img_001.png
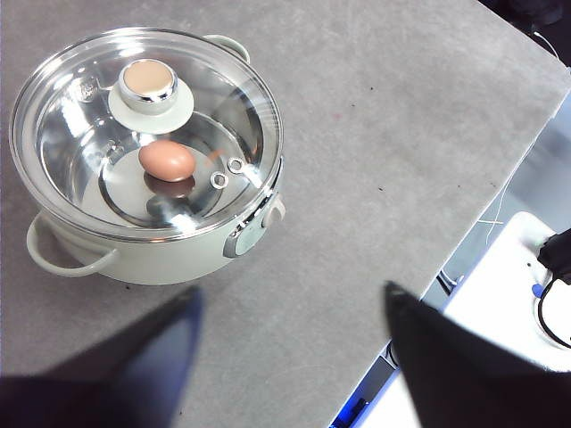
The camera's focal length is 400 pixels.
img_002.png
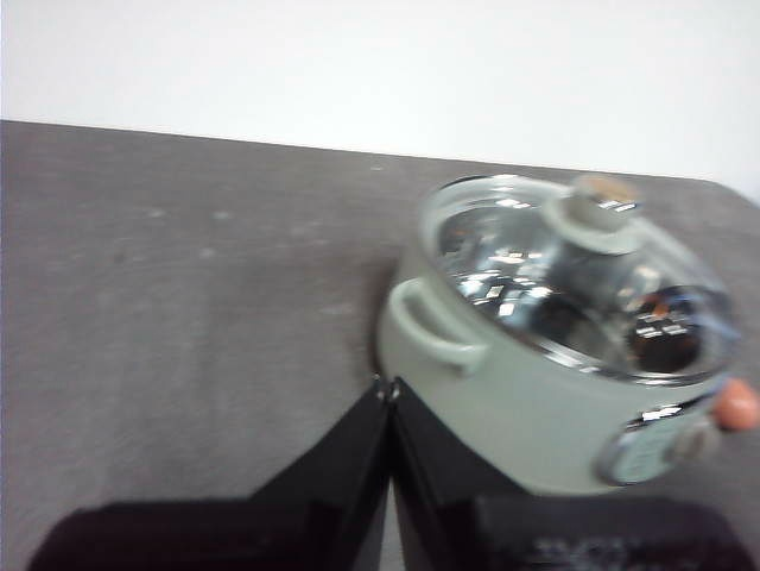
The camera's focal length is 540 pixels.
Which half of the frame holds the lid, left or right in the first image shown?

Left.

